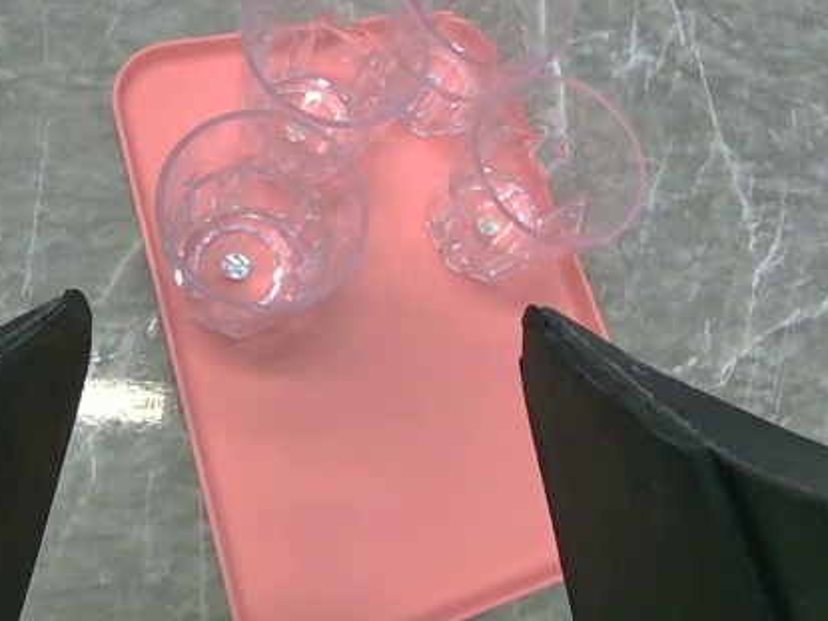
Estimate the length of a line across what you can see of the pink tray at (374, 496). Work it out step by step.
Actual span ≈ 21.9 cm
Opposite edges: (177, 374), (583, 278)
Apparent span = √((583 − 177)² + (374 − 278)²) = 417 px
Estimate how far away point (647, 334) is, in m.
0.432
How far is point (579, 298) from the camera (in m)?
0.420
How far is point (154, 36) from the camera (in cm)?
42.0
